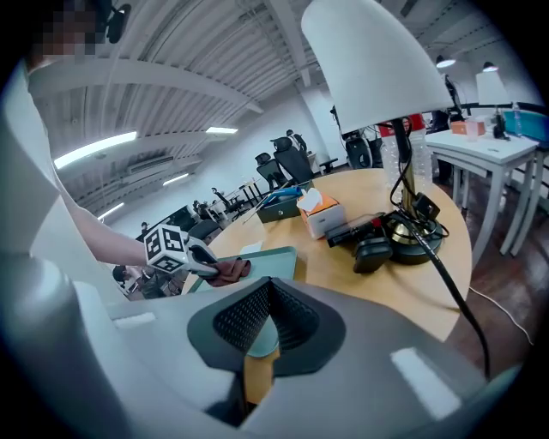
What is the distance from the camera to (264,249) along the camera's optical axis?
39.6 centimetres

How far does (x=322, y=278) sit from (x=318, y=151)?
4127 mm

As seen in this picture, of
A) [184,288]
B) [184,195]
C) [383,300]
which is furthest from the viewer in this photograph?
[184,195]

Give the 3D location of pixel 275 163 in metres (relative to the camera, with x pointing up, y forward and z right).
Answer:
(0.959, 2.262, 0.044)

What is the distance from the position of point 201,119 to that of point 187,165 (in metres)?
2.068

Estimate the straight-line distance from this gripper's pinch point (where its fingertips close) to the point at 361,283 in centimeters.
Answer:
17.3

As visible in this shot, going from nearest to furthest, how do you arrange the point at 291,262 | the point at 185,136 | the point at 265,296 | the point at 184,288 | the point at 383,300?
the point at 265,296 → the point at 383,300 → the point at 291,262 → the point at 184,288 → the point at 185,136

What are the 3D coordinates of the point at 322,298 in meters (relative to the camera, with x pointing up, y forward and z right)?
(-0.052, 0.071, 0.031)

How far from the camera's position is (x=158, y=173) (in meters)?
3.395

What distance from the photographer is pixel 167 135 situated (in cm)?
235.7

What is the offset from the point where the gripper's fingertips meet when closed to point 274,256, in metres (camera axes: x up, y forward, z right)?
(-0.058, 0.237, 0.009)

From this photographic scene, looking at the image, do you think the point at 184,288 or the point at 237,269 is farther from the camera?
the point at 184,288

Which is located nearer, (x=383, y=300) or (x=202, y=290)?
(x=383, y=300)

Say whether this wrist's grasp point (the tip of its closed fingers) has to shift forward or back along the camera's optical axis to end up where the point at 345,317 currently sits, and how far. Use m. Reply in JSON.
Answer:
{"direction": "back", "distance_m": 0.055}

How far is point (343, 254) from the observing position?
9.55 inches

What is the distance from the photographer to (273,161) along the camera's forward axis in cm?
224.1

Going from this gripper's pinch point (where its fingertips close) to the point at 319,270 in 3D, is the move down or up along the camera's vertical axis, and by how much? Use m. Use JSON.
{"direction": "down", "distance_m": 0.055}

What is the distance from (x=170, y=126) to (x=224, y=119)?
5.278 ft

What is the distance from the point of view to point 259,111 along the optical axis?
3.247 m

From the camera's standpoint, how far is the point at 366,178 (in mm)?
478

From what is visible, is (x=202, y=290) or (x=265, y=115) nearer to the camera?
(x=202, y=290)

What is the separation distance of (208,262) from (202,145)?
5.098 m

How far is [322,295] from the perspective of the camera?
0.075 meters

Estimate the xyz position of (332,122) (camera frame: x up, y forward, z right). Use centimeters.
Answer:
(259.7, 295.2, 162.9)

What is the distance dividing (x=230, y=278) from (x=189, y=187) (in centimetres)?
583.7

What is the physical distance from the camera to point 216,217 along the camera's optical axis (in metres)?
3.939

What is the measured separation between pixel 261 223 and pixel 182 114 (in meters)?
3.311
